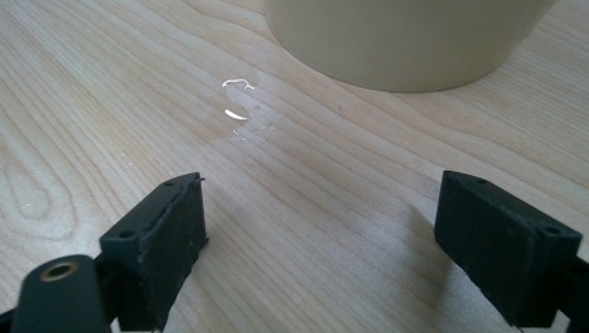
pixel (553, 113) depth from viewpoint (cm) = 12.7
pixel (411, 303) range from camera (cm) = 9.2
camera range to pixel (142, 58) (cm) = 14.4
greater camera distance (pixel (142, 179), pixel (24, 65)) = pixel (24, 65)
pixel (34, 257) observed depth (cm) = 9.8
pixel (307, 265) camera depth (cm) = 9.7
